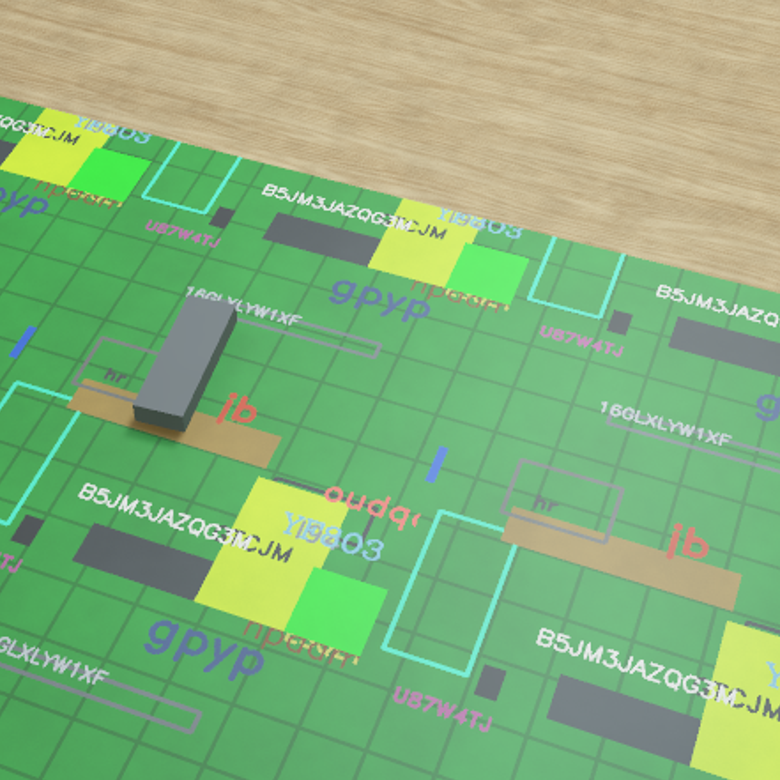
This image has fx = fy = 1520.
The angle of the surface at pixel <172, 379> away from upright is 90 degrees.
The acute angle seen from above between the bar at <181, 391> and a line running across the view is 74 degrees.
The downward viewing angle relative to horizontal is 50 degrees.
